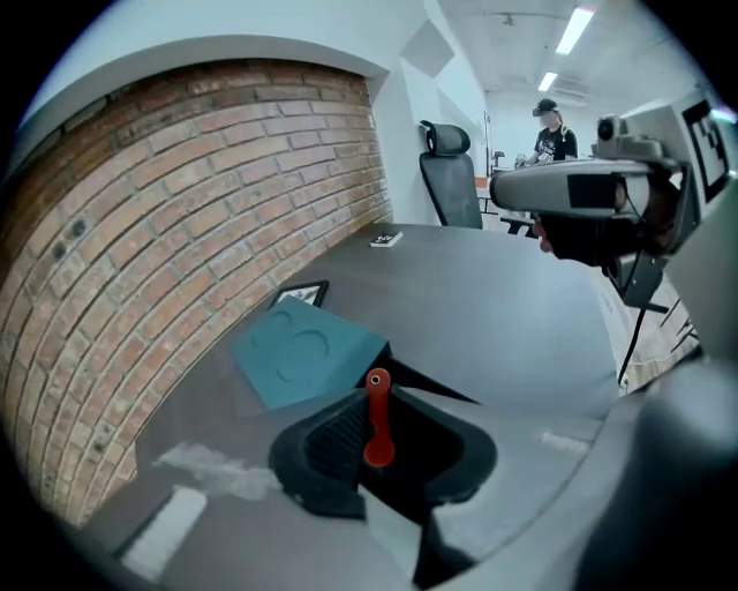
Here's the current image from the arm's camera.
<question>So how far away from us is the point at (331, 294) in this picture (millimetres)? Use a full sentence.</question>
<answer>The depth of the point at (331, 294) is 406 mm.</answer>
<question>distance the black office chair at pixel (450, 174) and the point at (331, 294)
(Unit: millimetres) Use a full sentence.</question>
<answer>As the crow flies, the black office chair at pixel (450, 174) to the point at (331, 294) is 723 mm.</answer>
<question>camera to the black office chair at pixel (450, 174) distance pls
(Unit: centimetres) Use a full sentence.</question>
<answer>From the viewpoint of this photo, the black office chair at pixel (450, 174) is 62.5 cm away.</answer>
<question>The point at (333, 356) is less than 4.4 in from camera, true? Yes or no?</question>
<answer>No.</answer>
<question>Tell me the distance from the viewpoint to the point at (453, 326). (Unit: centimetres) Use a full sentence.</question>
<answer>From the viewpoint of this photo, the point at (453, 326) is 26.9 cm away.</answer>
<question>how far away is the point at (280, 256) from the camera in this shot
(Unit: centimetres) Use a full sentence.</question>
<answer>Relative to the camera, the point at (280, 256) sits at a depth of 48.3 cm.</answer>
